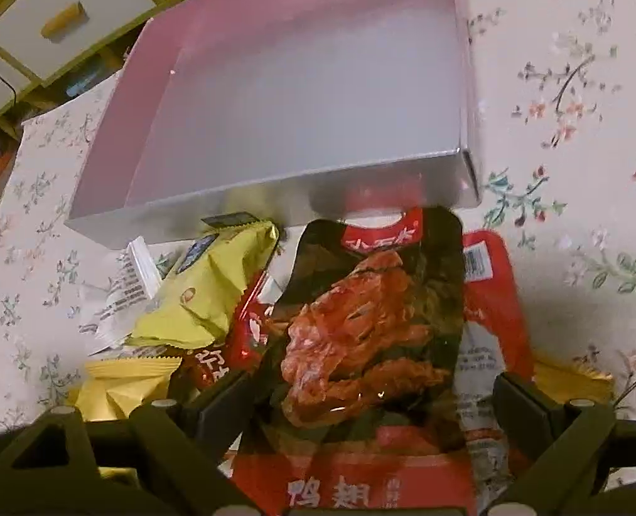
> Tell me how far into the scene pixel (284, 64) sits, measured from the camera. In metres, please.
approx. 0.300 m
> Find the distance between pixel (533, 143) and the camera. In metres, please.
approx. 0.202 m
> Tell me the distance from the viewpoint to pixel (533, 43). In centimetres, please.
approx. 22.2 cm
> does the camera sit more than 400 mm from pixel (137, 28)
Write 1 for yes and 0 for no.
1
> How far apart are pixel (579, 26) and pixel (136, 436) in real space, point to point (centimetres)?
approx. 28.2 cm
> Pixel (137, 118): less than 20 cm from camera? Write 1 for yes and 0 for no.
0
